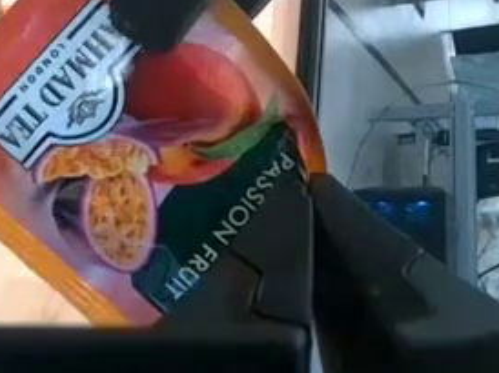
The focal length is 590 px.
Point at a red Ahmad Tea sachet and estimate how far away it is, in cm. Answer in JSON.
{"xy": [113, 151], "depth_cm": 10.5}
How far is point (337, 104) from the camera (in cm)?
289.1
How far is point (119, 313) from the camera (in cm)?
10.8
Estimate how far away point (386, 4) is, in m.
3.369
